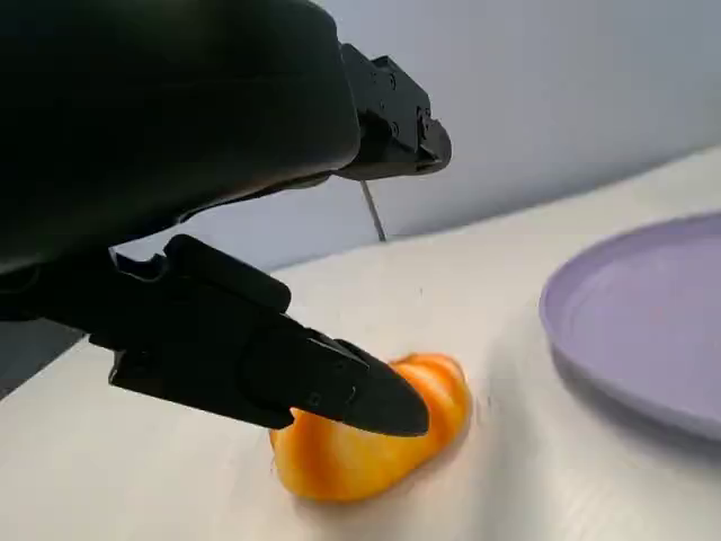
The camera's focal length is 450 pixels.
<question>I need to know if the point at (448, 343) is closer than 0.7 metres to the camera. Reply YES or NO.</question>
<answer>YES.</answer>
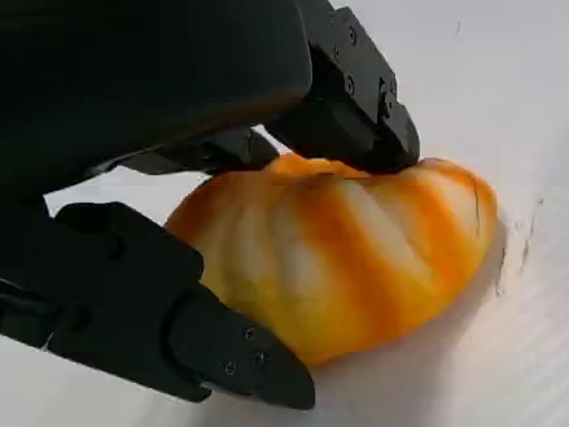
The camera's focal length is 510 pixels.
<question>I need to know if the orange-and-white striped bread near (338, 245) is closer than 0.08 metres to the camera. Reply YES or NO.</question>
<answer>NO.</answer>
